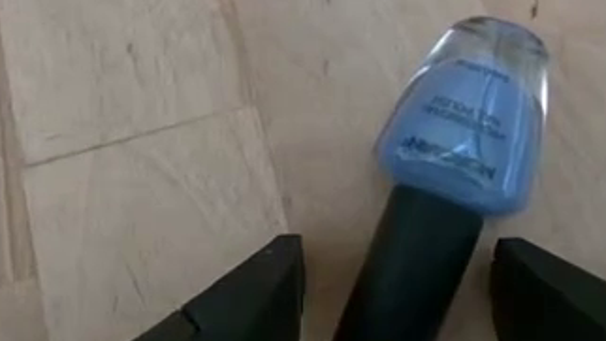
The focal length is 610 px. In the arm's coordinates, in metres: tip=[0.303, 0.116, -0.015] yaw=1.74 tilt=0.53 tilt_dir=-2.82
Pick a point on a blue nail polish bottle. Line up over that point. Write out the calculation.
Blue nail polish bottle: at (460, 140)
Going straight down, the gripper lands at: (394, 258)
Offset right in the image ≈ 0.009 m
Offset up in the image ≈ 0.018 m
Image right, in the arm's axes = (cos(yaw), sin(yaw)) = (cos(1.74), sin(1.74)) = (-0.168, 0.986)
Image up, in the arm's axes = (-sin(yaw), cos(yaw)) = (-0.986, -0.168)
Move = offset right × image right + offset up × image up = 0.009 × (-0.168, 0.986) + 0.018 × (-0.986, -0.168) = (-0.019, 0.006) m
Goal = tip + move = (0.303, 0.116) + (-0.019, 0.006) = (0.284, 0.122) m
Distance to move = √((-0.019)² + 0.006²) = 0.01992 m
Lined up to begin with (within 0.02 m)? 0.01992 < 0.02, so yes
